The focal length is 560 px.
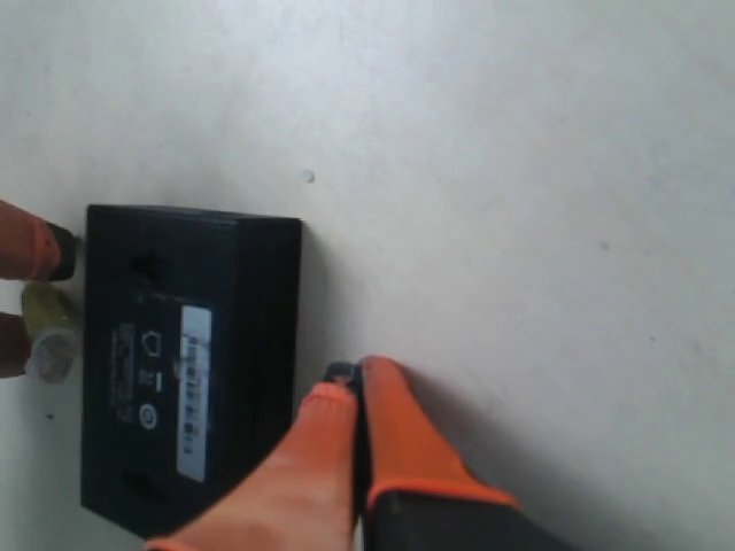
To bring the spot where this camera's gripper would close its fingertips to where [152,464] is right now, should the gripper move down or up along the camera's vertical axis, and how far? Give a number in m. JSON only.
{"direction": "down", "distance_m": 0.020}

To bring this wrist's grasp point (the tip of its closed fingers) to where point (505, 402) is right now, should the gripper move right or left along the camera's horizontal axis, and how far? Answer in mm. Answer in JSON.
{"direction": "right", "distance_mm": 29}

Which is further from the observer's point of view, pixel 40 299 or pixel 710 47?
pixel 40 299

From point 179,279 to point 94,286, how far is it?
0.031 metres

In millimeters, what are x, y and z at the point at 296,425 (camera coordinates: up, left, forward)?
(-27, 11, 89)

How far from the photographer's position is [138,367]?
0.139m

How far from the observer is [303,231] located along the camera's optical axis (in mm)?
141

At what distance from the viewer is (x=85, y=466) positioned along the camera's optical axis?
152 mm

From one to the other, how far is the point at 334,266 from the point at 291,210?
0.062 feet

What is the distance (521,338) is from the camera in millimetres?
115

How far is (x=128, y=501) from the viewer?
0.143 metres

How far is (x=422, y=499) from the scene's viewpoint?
0.227 ft

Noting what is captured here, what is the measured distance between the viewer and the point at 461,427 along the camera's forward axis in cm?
12.3

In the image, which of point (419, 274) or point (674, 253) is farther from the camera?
point (419, 274)

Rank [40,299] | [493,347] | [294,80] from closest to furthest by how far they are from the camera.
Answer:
[493,347] → [294,80] → [40,299]

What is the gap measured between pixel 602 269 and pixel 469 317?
2.8cm

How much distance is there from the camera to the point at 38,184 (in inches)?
7.84

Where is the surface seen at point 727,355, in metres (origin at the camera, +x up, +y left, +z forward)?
(-0.018, -0.062, 0.098)

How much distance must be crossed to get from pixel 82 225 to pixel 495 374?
0.470 feet

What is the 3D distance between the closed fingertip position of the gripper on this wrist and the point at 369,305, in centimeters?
2.3

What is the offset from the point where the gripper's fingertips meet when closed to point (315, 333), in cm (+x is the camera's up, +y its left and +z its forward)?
(1.1, 1.2, 2.1)

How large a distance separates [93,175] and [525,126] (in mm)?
138

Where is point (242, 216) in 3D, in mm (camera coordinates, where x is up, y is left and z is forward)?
(9, 30, 136)

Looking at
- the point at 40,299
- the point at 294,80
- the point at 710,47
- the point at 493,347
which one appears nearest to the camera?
the point at 710,47

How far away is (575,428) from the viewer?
111 mm

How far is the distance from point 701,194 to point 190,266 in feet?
0.338

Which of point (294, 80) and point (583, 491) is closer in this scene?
point (583, 491)
